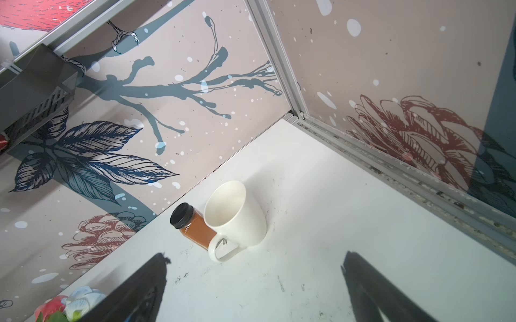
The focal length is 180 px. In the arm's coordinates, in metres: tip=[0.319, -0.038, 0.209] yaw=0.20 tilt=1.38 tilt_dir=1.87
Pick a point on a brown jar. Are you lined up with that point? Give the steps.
Brown jar: at (187, 219)
Going straight down, the gripper lands: below the image
Offset right in the image ~ -0.192 m
Offset up in the image ~ 0.143 m
Image right, in the arm's axes = (cos(yaw), sin(yaw)) = (cos(0.20), sin(0.20)) = (0.980, 0.199)
Image up, in the arm's axes = (-sin(yaw), cos(yaw)) = (-0.199, 0.980)
Move = offset right * image right + offset up * image up = -0.192 * (0.980, 0.199) + 0.143 * (-0.199, 0.980) = (-0.217, 0.102) m
Goal = tip + move = (0.319, -0.038) + (-0.217, 0.102) = (0.102, 0.064) m
Distance to move = sqrt((-0.217)**2 + 0.102**2) = 0.240 m
Lined up (within 0.02 m)? 0.240 >= 0.02, so no
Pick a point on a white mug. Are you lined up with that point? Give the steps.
White mug: at (242, 230)
Going straight down, the gripper lands: below the image
Offset right in the image ~ -0.094 m
Offset up in the image ~ 0.113 m
Image right, in the arm's axes = (cos(yaw), sin(yaw)) = (cos(0.20), sin(0.20)) = (0.980, 0.199)
Image up, in the arm's axes = (-sin(yaw), cos(yaw)) = (-0.199, 0.980)
Move = offset right * image right + offset up * image up = -0.094 * (0.980, 0.199) + 0.113 * (-0.199, 0.980) = (-0.115, 0.092) m
Goal = tip + move = (0.319, -0.038) + (-0.115, 0.092) = (0.204, 0.054) m
Distance to move = sqrt((-0.115)**2 + 0.092**2) = 0.147 m
Lined up (within 0.02 m)? 0.147 >= 0.02, so no
